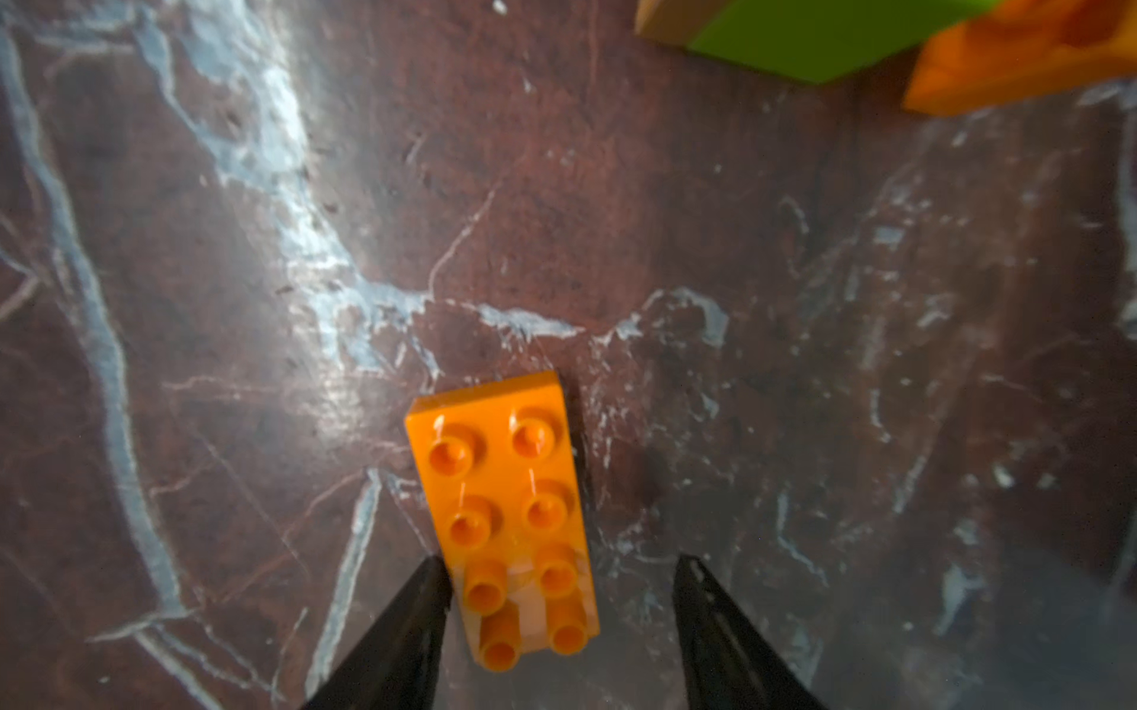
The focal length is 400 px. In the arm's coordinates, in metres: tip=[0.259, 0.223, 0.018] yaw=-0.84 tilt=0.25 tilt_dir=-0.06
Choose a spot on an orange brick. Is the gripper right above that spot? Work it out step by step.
Orange brick: pixel (504, 492)
Where the gripper would land: (561, 576)
Offset right in the image ~ -0.013 m
Offset up in the image ~ 0.025 m
Image right, in the arm's axes = (cos(yaw), sin(yaw)) = (cos(-0.84), sin(-0.84)) = (0.667, -0.745)
Image up, in the arm's axes = (-sin(yaw), cos(yaw)) = (0.745, 0.667)
Move = offset right * image right + offset up * image up = -0.013 * (0.667, -0.745) + 0.025 * (0.745, 0.667) = (0.010, 0.026) m
New position = tip + move = (0.259, 0.223) + (0.010, 0.026) = (0.269, 0.249) m
Length of the move = sqrt(0.010**2 + 0.026**2) = 0.028 m
Lined up (within 0.02 m)? 0.028 >= 0.02, so no
